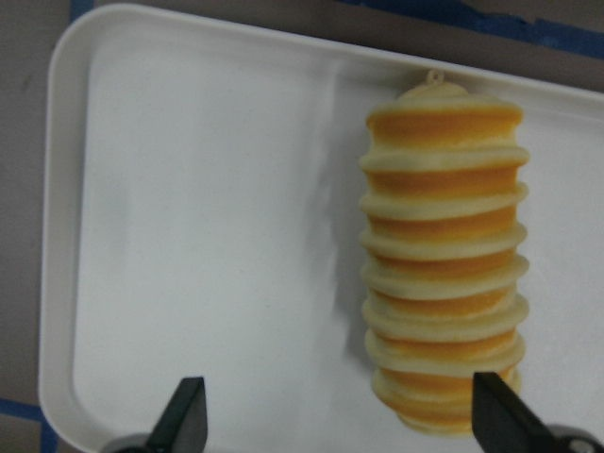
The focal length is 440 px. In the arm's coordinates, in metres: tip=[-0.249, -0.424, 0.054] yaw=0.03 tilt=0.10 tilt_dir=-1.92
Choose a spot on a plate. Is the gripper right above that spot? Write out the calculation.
Plate: pixel (209, 139)
Going straight down, the gripper lands at: (332, 318)
Error right in the image ≈ -0.053 m
Error up in the image ≈ 0.089 m
Image right, in the arm's axes = (cos(yaw), sin(yaw)) = (cos(0.03), sin(0.03)) = (1.000, 0.030)
Image up, in the arm's axes = (-sin(yaw), cos(yaw)) = (-0.030, 1.000)
Move = error right * image right + error up * image up = -0.053 * (1.000, 0.030) + 0.089 * (-0.030, 1.000) = (-0.056, 0.087) m
Target = tip + move = (-0.249, -0.424) + (-0.056, 0.087) = (-0.305, -0.337) m
Distance to move = sqrt((-0.056)^2 + 0.087^2) = 0.103 m
Lined up (within 0.02 m)? 0.103 >= 0.02, so no
